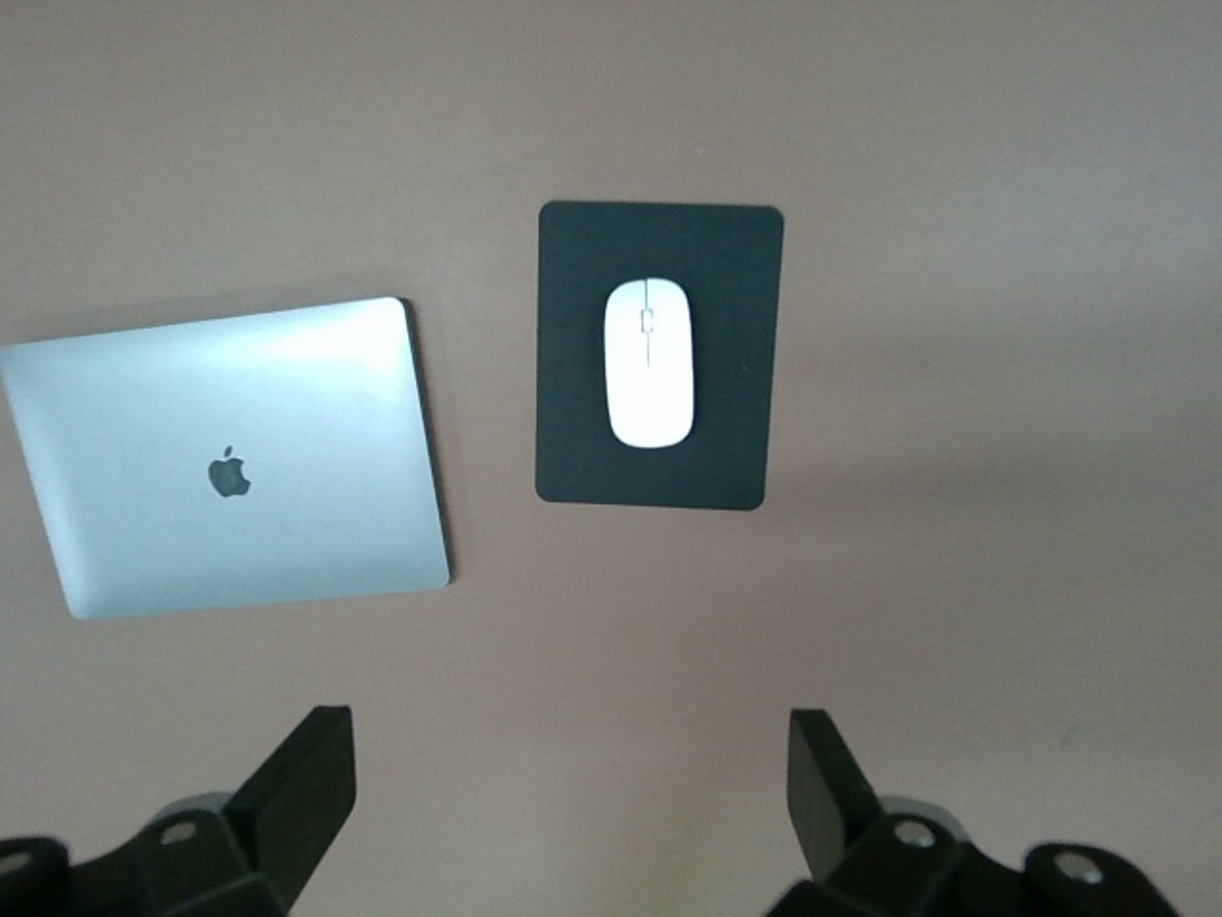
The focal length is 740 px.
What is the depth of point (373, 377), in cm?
51.8
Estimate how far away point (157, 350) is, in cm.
52.4
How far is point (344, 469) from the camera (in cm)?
53.3
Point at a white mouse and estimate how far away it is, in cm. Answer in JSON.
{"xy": [646, 325], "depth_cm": 48.6}
